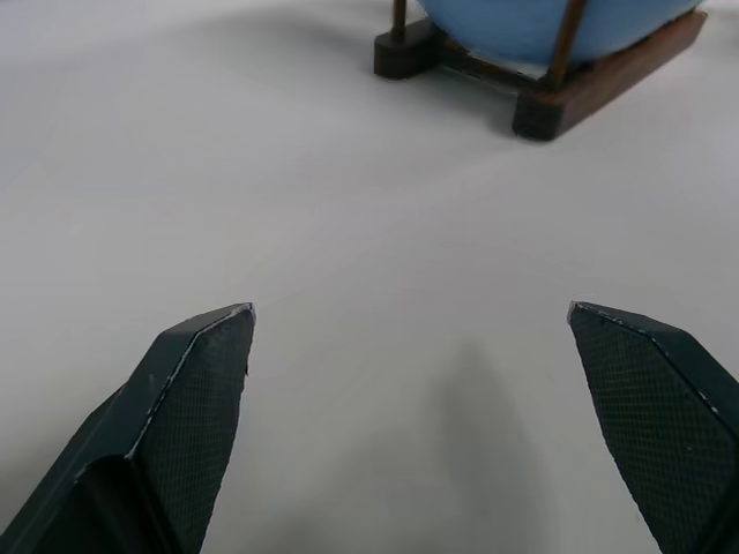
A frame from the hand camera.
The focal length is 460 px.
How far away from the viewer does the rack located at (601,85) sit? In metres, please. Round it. About 0.23 m
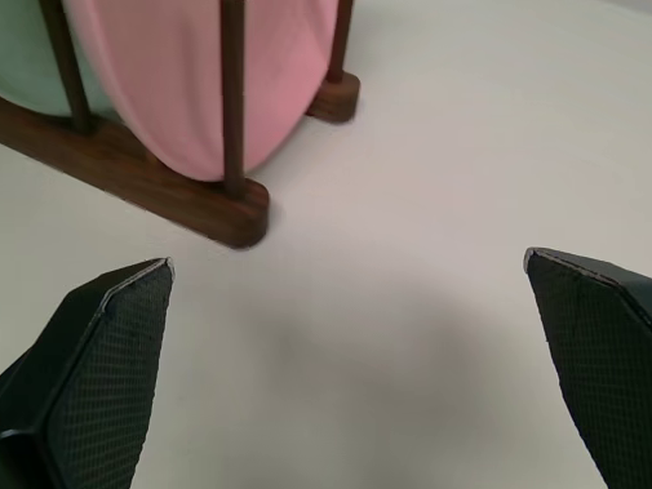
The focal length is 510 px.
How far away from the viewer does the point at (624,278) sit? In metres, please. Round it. About 0.08 m
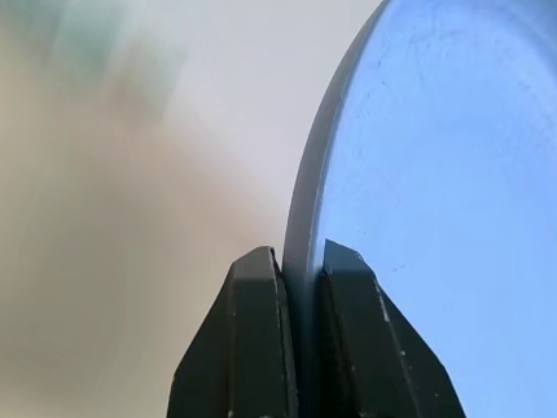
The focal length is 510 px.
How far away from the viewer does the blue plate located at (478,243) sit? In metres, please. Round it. About 0.16 m
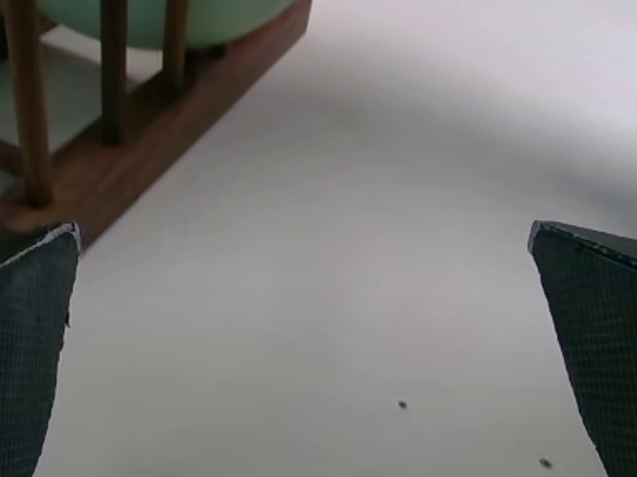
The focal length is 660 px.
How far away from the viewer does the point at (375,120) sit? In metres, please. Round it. About 0.29 m
